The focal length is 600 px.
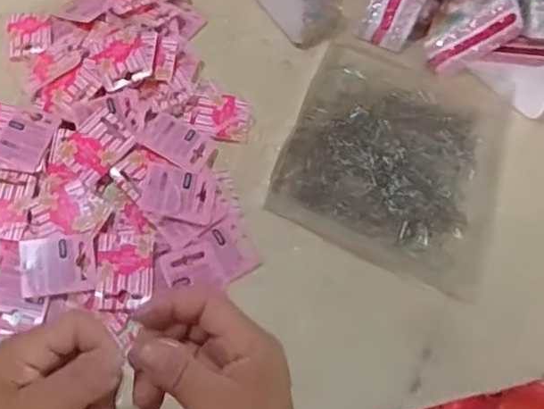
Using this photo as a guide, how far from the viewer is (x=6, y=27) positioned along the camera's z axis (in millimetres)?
563

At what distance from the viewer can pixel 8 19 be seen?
0.568m

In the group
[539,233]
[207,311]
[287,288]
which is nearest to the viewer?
[207,311]

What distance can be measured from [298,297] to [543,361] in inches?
7.93

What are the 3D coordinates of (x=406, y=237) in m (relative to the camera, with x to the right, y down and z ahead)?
(0.109, 0.023, 0.574)

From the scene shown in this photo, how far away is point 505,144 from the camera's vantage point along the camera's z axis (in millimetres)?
611

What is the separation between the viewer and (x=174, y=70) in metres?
0.557

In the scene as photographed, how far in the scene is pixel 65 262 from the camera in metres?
0.481

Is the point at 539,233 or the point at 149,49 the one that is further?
the point at 539,233

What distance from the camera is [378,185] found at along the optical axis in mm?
580

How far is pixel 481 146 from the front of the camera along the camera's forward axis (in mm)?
622

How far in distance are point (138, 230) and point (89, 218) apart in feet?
0.142

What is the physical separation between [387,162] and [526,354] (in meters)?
0.185

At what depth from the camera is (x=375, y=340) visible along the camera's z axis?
21.30 inches

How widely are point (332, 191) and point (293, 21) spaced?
0.176m

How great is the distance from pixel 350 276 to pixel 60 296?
244 mm

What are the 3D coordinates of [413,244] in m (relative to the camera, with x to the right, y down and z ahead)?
(0.115, 0.029, 0.573)

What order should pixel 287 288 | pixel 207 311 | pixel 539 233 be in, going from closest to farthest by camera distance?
pixel 207 311 → pixel 287 288 → pixel 539 233

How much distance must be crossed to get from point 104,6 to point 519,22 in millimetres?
410

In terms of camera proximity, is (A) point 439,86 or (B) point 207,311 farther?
(A) point 439,86

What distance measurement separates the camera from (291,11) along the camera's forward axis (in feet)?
1.974

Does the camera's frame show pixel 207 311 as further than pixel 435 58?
No

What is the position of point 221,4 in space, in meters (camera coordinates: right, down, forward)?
(-0.054, -0.219, 0.638)
